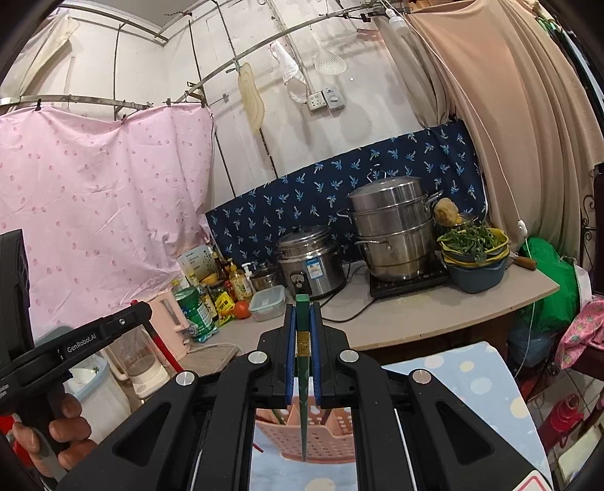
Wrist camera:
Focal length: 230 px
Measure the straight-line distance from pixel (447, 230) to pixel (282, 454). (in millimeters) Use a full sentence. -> The distance separating pixel (447, 230) and pixel (282, 454) is roughly 845 mm.
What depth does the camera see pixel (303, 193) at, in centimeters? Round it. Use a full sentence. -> The camera sees pixel (303, 193) at a depth of 108 cm.
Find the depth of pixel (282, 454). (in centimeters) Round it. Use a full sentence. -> From where the picture was taken, pixel (282, 454) is about 33 cm away.
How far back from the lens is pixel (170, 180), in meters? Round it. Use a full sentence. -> The distance between the lens and pixel (170, 180) is 0.99 m.
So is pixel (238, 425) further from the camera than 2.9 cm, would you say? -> Yes
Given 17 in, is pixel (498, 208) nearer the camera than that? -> No
